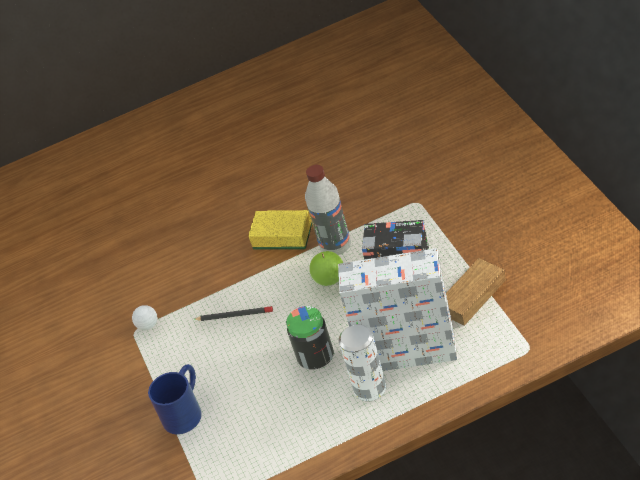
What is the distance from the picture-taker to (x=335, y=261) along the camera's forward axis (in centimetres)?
219.5

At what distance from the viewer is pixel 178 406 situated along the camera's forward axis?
201.9cm

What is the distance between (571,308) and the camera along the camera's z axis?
2.083m

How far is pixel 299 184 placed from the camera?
2.428m

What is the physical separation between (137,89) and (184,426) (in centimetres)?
88.6

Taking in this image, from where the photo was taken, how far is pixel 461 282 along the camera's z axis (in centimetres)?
213.2

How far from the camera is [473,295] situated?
210.7 cm

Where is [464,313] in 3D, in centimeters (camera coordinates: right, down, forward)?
(23.5, 12.0, 208.5)

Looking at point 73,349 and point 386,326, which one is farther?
point 73,349

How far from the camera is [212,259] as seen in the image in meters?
2.333

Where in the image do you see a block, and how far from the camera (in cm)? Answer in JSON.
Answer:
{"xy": [473, 290], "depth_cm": 211.5}

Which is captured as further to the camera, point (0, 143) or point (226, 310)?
point (0, 143)

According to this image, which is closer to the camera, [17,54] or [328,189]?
[328,189]

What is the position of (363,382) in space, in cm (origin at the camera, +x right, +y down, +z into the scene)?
(6.8, 22.2, 199.4)

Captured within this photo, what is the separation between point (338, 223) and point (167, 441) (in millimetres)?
480

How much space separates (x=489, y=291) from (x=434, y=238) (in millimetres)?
178

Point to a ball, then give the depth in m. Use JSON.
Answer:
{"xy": [144, 317], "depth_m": 2.211}

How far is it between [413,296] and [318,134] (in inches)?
26.00

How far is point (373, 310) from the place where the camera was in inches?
77.39
